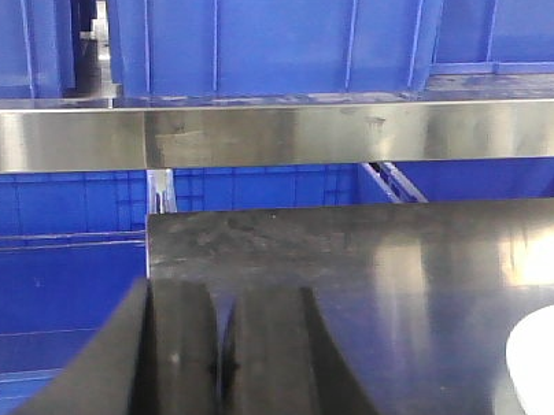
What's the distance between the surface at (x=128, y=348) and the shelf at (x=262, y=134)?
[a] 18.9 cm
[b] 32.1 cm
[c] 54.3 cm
[c]
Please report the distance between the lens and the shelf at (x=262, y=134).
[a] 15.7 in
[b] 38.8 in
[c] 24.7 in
[c]
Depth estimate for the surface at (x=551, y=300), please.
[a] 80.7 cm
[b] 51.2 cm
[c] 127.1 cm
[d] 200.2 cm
[b]
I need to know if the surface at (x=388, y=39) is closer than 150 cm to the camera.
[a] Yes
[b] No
[a]
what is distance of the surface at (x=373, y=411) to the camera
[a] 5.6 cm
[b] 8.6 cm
[b]
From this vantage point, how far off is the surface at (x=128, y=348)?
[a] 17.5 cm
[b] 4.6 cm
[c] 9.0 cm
[c]
